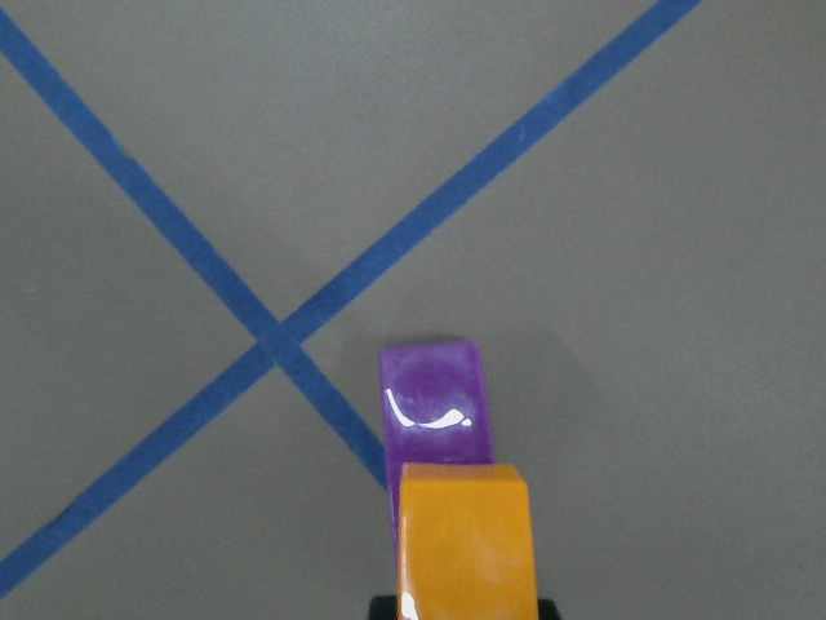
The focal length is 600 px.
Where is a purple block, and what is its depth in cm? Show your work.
Location: (434, 401)
Opposite edges: (385, 445), (489, 435)
Size in pixels = sqrt((489 - 385)^2 + (445 - 435)^2) = 104 px
Actual size: about 3.3 cm
Depth = focal length * actual size / size in pixels = 600 * 3.3 / 104 = 19.0 cm
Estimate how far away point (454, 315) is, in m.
0.20
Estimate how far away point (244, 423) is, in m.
0.20
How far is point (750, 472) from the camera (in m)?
0.20
